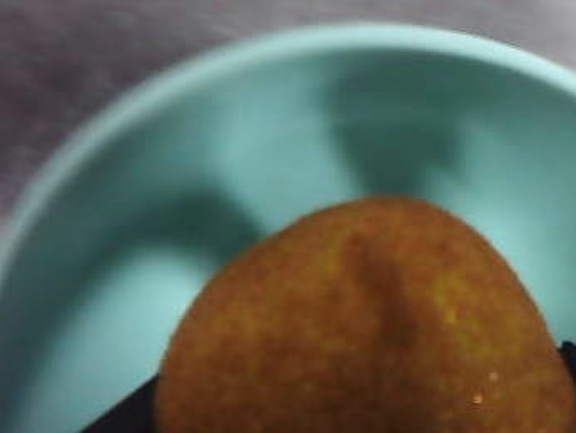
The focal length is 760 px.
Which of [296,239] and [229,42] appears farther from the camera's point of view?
[229,42]

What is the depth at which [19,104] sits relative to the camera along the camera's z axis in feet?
0.545

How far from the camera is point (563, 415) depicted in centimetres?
9.0

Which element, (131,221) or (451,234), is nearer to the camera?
(451,234)

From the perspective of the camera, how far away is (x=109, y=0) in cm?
15.9

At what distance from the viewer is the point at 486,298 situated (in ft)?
0.303

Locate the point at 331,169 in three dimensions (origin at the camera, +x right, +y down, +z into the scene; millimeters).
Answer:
(9, -10, 162)

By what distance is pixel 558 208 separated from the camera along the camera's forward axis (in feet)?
0.523

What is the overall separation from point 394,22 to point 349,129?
0.025 metres

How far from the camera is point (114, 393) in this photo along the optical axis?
173 mm

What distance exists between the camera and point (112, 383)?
17.2 centimetres

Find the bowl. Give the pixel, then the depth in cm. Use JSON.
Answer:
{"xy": [107, 288], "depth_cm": 16.8}

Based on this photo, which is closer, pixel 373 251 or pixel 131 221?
pixel 373 251

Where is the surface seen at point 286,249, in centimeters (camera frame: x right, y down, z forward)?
(0.0, 0.4, 9.8)

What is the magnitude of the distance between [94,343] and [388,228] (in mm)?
95

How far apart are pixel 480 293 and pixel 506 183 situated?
7.4cm

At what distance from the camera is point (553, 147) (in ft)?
0.515

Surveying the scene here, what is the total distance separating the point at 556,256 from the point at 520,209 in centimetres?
1.3
